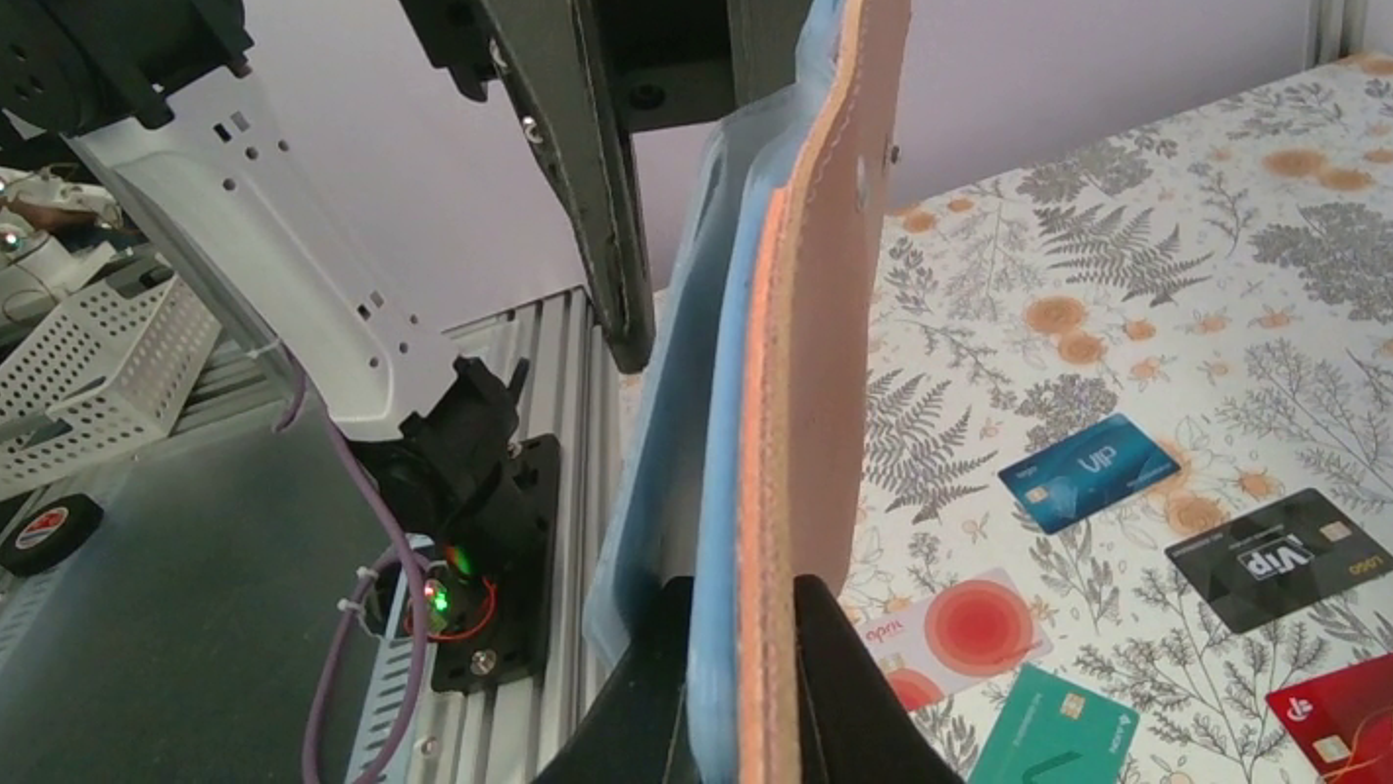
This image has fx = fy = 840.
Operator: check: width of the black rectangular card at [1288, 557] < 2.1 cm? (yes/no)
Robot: No
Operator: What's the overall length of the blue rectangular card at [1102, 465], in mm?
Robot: 85 mm
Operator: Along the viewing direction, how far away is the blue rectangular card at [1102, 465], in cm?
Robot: 48.0 cm
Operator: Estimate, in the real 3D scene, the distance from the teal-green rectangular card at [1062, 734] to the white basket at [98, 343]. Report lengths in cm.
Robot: 115.8 cm
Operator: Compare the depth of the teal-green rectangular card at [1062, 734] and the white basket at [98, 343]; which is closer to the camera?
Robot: The teal-green rectangular card
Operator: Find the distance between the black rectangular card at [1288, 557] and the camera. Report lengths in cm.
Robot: 40.6 cm
